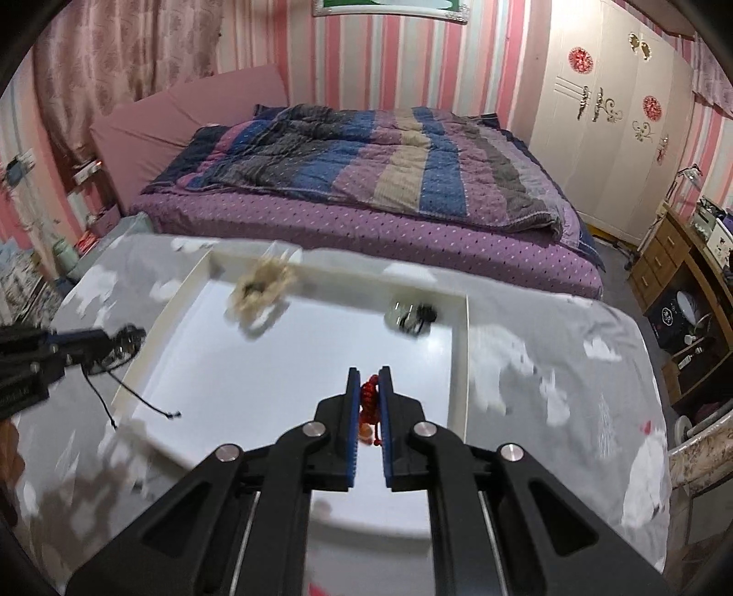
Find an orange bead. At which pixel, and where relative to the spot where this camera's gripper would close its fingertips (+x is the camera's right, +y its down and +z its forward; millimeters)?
(366, 433), offset (-1, 24, -9)

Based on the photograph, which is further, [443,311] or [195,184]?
[195,184]

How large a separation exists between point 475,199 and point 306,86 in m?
2.301

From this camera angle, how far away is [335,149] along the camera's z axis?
1.212 metres

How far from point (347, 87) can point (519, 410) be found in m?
2.791

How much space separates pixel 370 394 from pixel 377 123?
5.779 feet

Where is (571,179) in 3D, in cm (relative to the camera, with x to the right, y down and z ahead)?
(161.7, -96.7, 164.2)

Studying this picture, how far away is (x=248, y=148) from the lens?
1248 mm

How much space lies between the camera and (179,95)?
110.3 centimetres

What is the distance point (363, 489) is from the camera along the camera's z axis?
195mm

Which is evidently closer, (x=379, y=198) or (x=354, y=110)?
(x=379, y=198)

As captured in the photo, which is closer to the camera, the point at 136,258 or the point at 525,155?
the point at 136,258

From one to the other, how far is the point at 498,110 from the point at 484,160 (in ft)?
4.504

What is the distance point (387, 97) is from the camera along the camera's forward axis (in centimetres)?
208.4

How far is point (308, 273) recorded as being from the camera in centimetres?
31.5

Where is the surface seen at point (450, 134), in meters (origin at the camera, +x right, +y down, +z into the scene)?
(0.527, -1.061, 1.511)

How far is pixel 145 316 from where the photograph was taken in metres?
0.291

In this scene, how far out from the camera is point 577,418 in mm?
224
